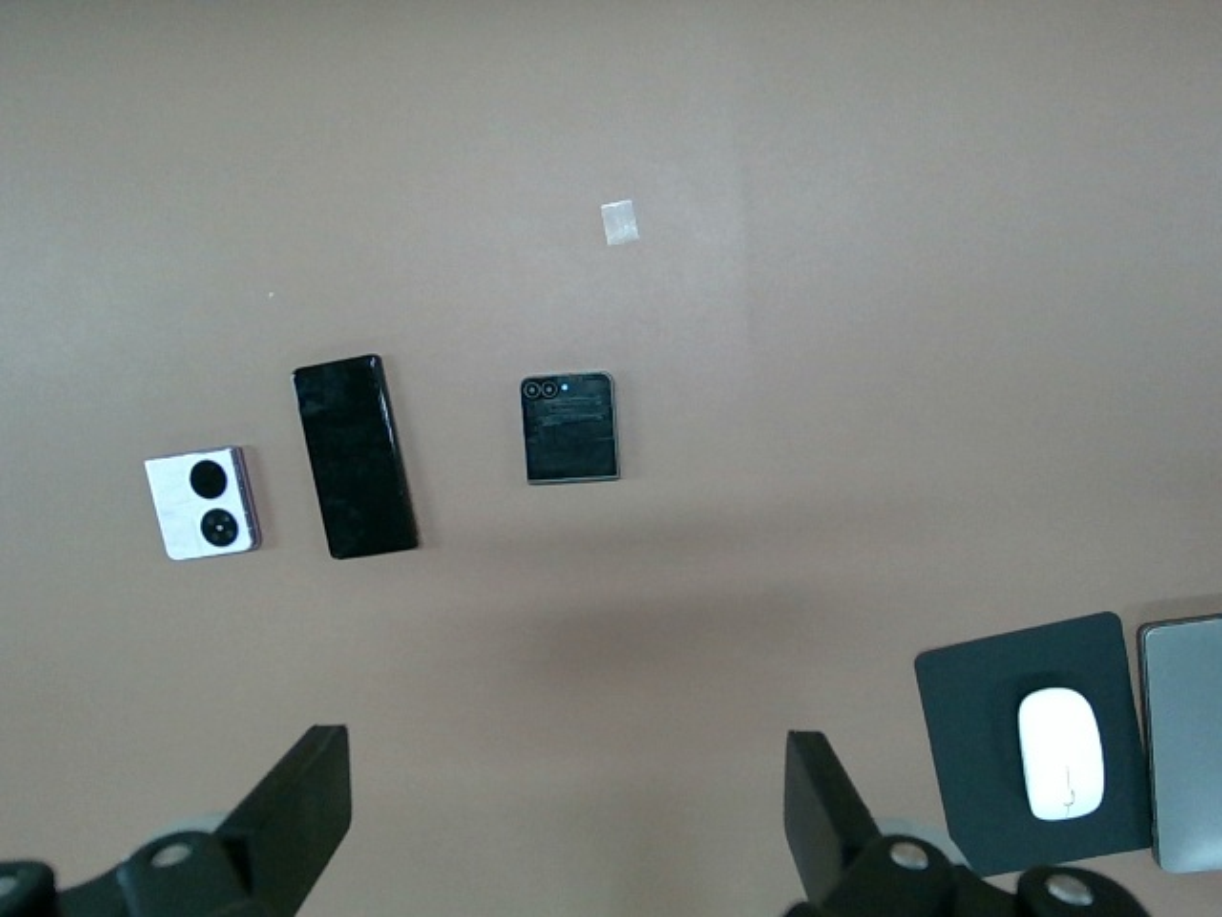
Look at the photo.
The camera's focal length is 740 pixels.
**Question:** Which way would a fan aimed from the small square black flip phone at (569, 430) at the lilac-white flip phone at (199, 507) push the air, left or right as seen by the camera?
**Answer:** Left

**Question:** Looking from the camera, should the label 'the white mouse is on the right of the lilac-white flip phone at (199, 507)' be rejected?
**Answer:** No

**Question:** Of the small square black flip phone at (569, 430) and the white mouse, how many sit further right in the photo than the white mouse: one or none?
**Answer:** None

